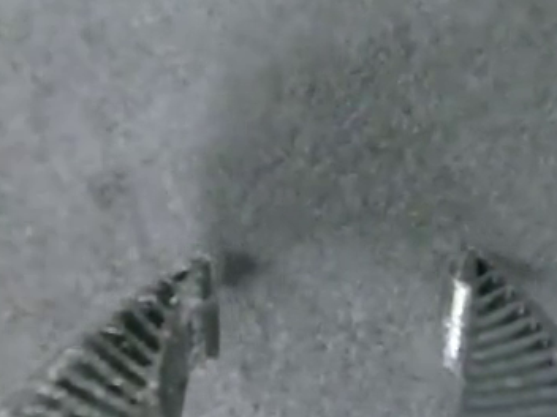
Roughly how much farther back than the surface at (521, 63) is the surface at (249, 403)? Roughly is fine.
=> About 22mm.
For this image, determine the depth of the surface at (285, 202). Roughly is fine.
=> About 119mm.
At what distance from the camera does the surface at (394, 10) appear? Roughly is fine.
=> About 108mm.
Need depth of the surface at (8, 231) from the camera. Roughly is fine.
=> About 122mm.
